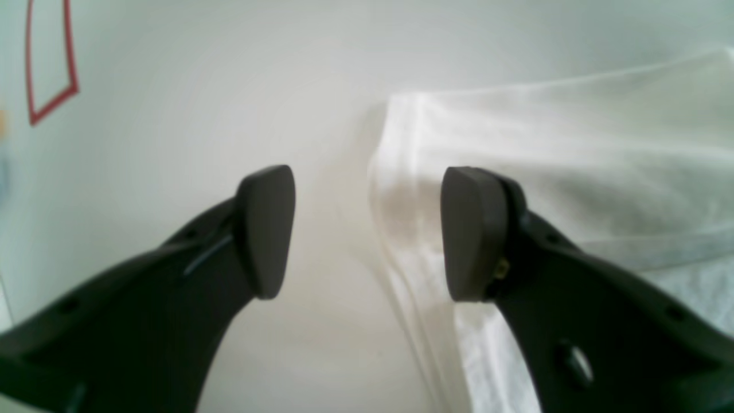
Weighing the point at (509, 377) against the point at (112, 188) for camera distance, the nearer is the point at (509, 377).
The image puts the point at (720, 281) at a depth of 4.9 in.
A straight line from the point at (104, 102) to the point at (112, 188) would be 2.7 in long.
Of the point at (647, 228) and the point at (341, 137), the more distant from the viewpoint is the point at (341, 137).
